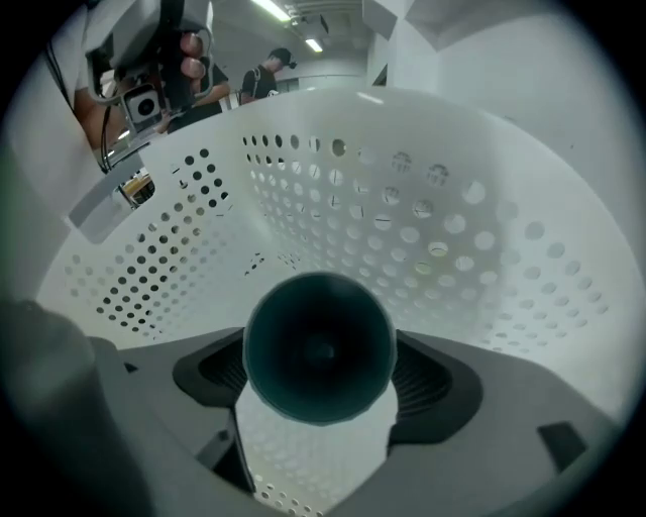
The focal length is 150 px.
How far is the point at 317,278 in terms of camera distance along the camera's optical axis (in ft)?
0.274

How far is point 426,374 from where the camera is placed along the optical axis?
1.79 inches

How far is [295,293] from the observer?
3.41 inches

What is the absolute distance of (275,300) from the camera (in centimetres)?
8.1

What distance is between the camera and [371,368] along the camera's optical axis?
70mm

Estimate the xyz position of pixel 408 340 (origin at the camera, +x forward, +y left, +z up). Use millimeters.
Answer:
(61, -42, -41)

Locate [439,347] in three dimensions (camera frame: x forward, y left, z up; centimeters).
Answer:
(5.0, -5.2, -4.1)

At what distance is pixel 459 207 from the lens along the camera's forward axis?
4.9 centimetres

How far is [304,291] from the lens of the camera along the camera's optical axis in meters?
0.088

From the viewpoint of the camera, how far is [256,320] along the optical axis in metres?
0.071

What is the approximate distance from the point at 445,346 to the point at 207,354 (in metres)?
0.100

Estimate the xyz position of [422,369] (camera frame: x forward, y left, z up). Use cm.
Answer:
(4.8, -4.3, -4.9)

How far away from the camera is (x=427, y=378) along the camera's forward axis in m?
0.044
